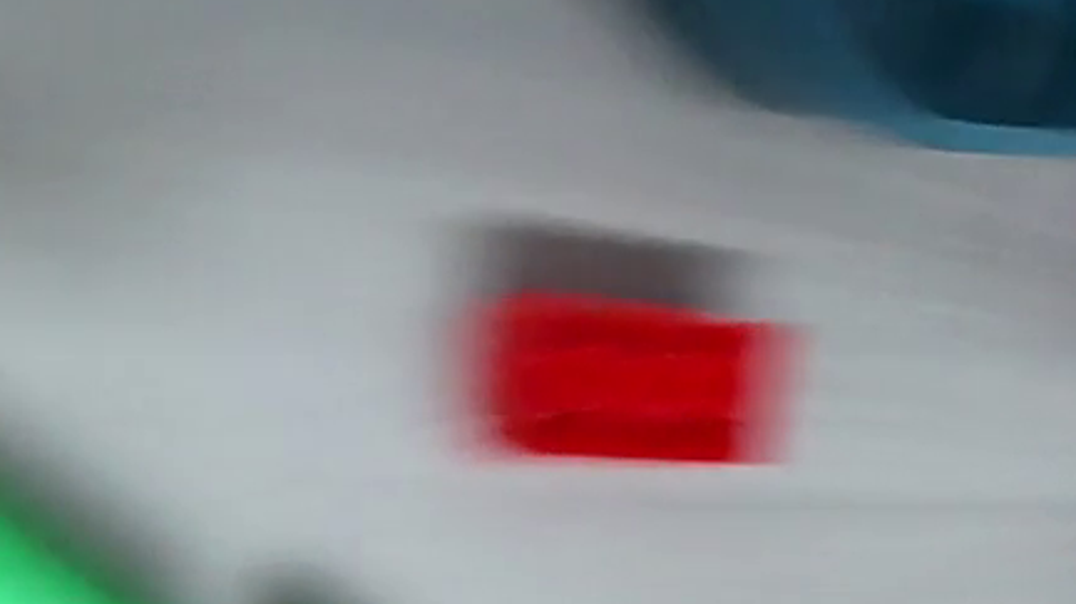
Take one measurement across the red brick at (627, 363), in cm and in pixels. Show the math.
Actual span: about 3.3 cm
Endpoints: (620, 461), (632, 299)
Span in the image = sqrt((632 - 620)^2 + (461 - 299)^2) = 162 px
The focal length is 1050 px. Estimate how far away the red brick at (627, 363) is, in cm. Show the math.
Distance = focal length * actual span / span in the image = 1050 * 3.3 / 162 = 21.4 cm
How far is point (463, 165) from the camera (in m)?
0.212
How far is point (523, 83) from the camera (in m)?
0.216
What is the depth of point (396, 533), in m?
0.213
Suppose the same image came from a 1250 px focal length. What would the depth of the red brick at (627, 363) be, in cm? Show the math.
Distance = focal length * actual span / span in the image = 1250 * 3.3 / 162 = 25.5 cm
